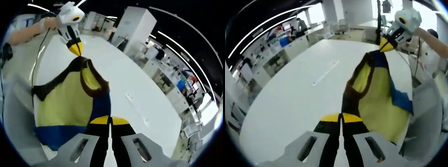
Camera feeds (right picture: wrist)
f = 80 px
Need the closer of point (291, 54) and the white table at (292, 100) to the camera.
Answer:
white table at (292, 100)
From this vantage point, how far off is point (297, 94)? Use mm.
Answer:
459
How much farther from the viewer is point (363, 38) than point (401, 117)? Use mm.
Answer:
1916
